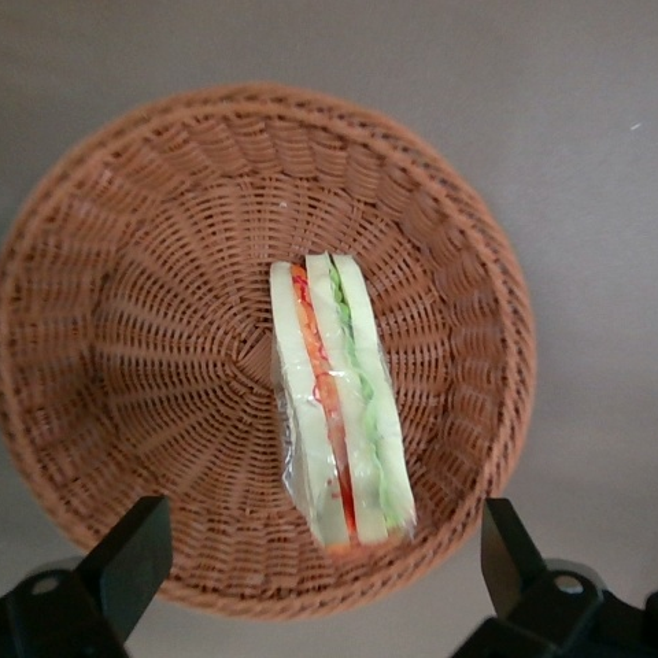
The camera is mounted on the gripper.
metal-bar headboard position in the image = not in view
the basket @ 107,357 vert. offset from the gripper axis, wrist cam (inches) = up 0.5
